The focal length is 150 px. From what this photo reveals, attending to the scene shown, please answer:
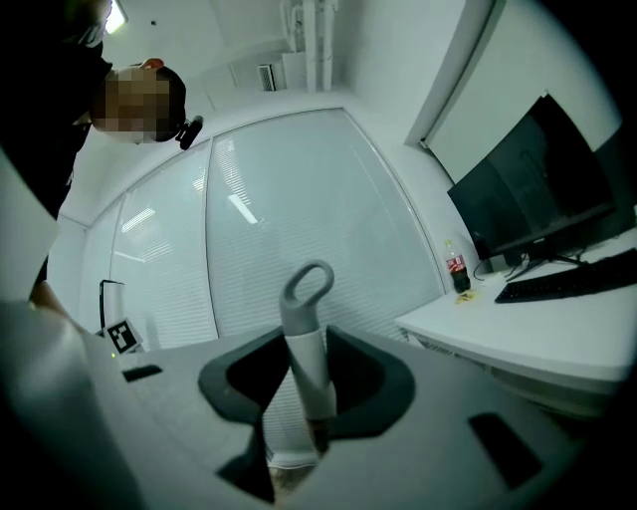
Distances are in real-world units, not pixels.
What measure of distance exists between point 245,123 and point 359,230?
4.154ft

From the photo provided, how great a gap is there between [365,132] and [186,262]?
1.44 metres

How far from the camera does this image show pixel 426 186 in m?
0.76

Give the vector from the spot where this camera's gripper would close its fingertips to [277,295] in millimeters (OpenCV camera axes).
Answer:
(-151, 129, 539)

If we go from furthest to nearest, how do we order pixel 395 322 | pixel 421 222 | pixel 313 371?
pixel 421 222 > pixel 395 322 > pixel 313 371

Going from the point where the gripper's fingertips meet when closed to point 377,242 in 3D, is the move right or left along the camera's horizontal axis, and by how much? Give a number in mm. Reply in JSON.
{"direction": "right", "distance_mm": 328}

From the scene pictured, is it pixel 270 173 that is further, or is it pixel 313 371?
pixel 270 173

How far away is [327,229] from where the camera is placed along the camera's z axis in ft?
2.37

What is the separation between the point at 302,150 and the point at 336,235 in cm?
62.0

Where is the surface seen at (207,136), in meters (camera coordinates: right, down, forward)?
(-0.894, -1.000, 0.925)

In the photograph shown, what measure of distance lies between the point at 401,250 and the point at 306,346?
0.76 meters

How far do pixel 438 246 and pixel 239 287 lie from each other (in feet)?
3.38

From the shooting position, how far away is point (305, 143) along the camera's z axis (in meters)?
0.87

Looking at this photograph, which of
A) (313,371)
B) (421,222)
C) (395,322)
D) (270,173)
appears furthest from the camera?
(270,173)

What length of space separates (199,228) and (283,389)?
93.1cm

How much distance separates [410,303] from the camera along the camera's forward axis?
0.63m

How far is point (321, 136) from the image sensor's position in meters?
0.89

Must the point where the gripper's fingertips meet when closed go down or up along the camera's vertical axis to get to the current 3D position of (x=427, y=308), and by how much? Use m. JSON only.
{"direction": "down", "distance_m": 0.182}

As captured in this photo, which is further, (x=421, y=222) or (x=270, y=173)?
(x=270, y=173)

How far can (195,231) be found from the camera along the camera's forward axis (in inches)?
28.42

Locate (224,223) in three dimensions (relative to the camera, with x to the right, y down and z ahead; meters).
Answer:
(-0.473, -0.165, 0.733)

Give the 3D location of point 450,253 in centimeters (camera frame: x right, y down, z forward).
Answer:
(62.0, -0.4, 53.8)

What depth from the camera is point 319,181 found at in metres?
0.79

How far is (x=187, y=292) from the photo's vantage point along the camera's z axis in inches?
25.25

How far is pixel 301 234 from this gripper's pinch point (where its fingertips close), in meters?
0.63

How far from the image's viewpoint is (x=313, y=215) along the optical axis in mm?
739

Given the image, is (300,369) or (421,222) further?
(421,222)
